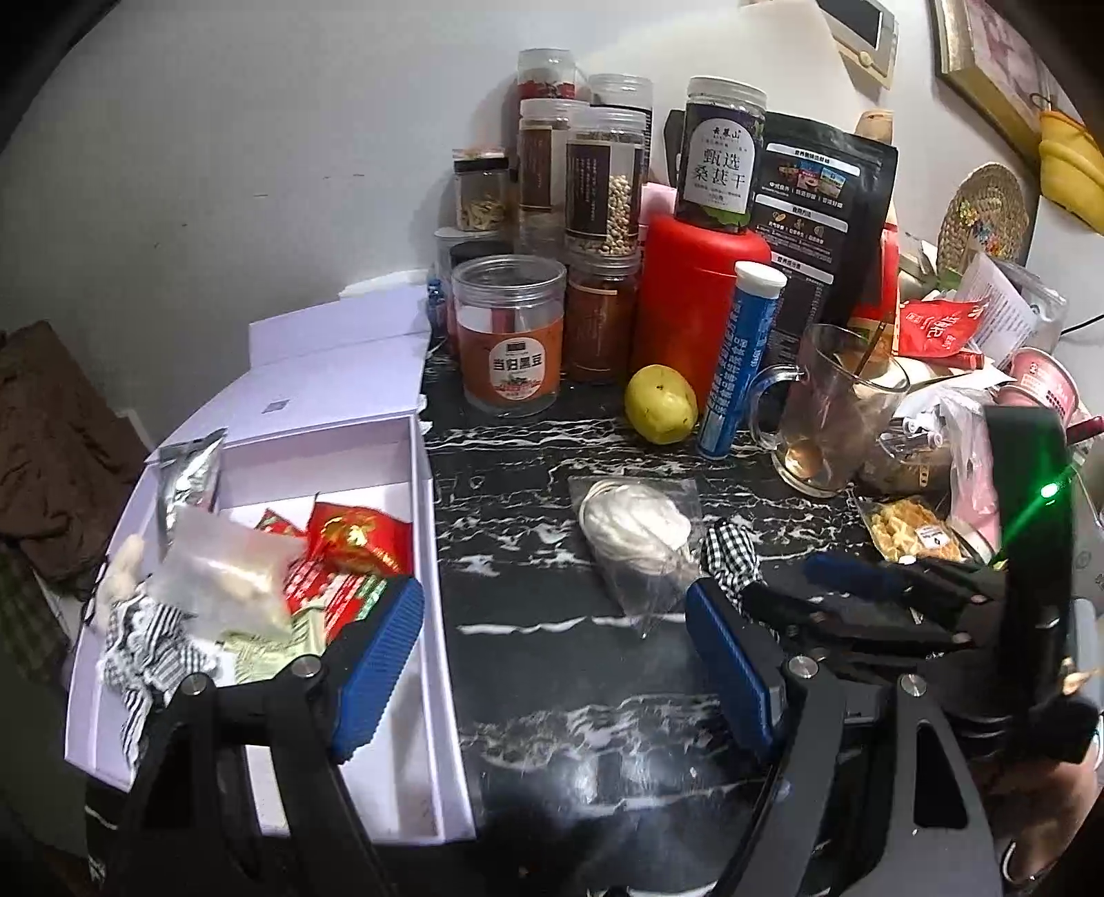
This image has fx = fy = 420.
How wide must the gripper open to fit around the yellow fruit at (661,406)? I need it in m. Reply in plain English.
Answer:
The physical width of the yellow fruit at (661,406) comes out to 0.058 meters.
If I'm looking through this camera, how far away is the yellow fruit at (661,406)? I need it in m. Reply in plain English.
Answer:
The depth of the yellow fruit at (661,406) is 0.284 meters.
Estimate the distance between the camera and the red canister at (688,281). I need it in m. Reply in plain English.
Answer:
The red canister at (688,281) appears at a camera distance of 0.269 meters.
